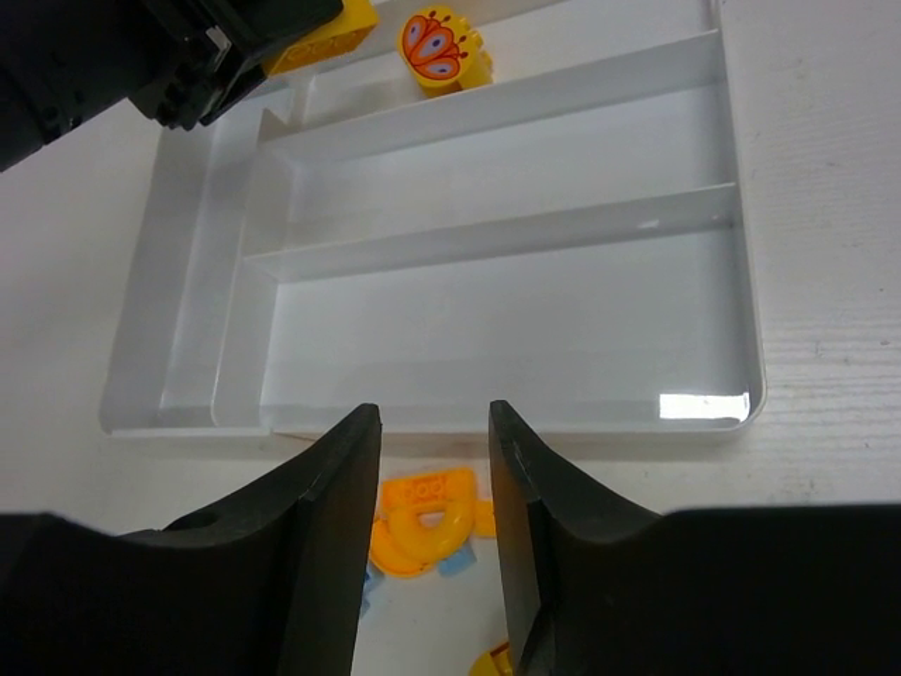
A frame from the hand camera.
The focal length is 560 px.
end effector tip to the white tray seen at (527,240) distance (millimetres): 158
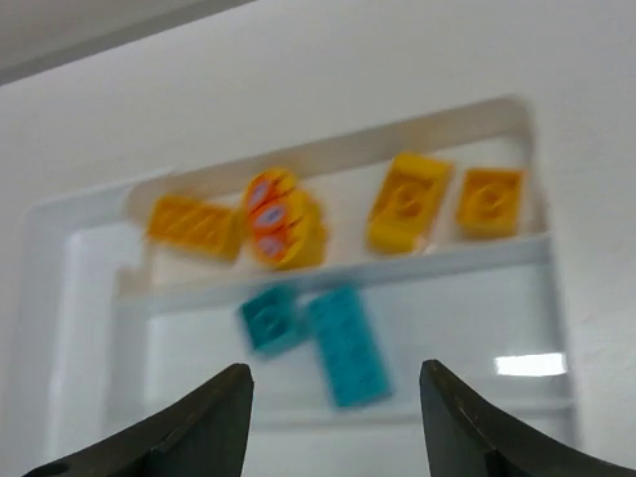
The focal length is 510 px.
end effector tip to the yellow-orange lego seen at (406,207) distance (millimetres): 153
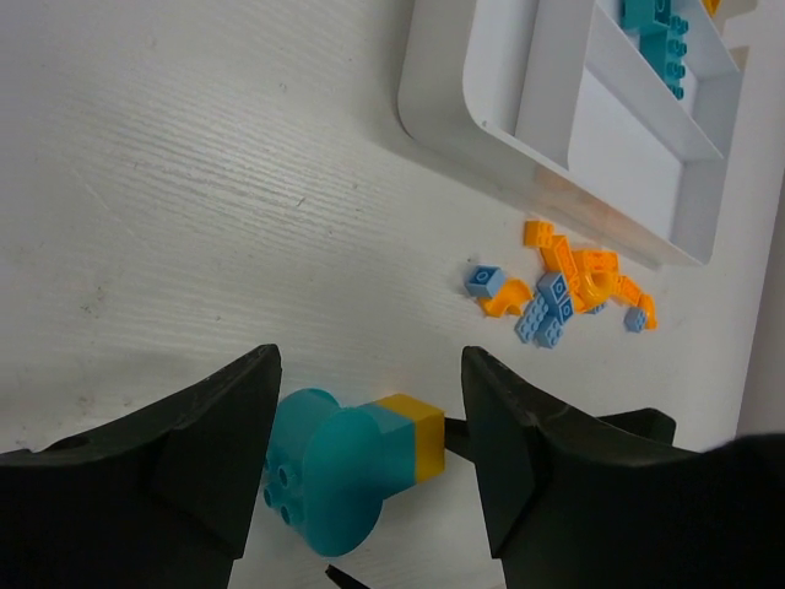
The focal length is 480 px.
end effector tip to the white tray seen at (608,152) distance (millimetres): 292
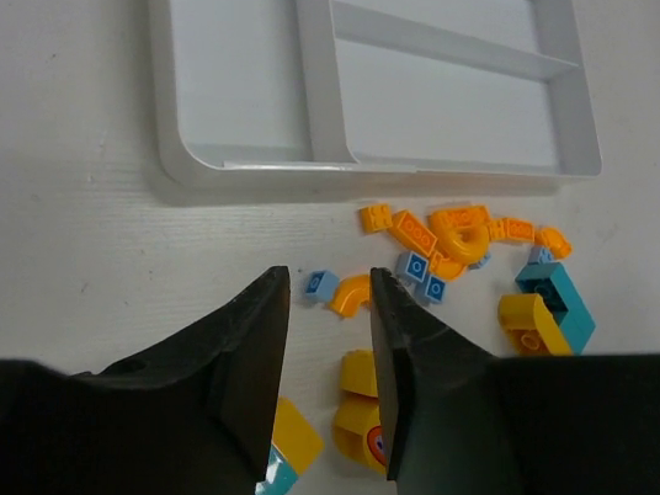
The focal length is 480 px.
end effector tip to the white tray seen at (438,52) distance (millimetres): 262
